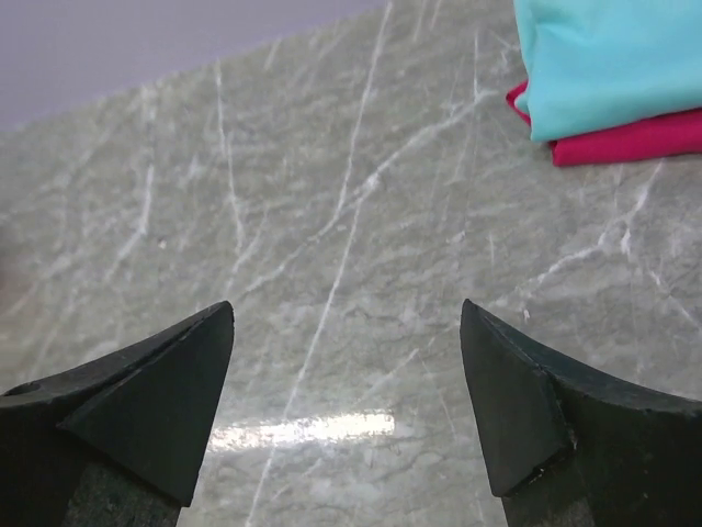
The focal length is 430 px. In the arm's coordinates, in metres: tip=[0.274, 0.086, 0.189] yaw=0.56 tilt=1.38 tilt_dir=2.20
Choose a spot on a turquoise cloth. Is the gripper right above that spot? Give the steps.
Turquoise cloth: pixel (610, 63)
Going straight down, the gripper lands at: (435, 405)
Error right in the image ≈ 0.162 m
Error up in the image ≈ 0.237 m
Image right, in the arm's axes = (cos(yaw), sin(yaw)) = (cos(0.56), sin(0.56)) = (0.847, 0.531)
Image up, in the arm's axes = (-sin(yaw), cos(yaw)) = (-0.531, 0.847)
Move = error right * image right + error up * image up = 0.162 * (0.847, 0.531) + 0.237 * (-0.531, 0.847) = (0.011, 0.287) m
Target = tip + move = (0.274, 0.086) + (0.011, 0.287) = (0.285, 0.373) m
Distance to move = sqrt(0.011^2 + 0.287^2) = 0.287 m
Lined up (within 0.02 m)? 0.287 >= 0.02, so no
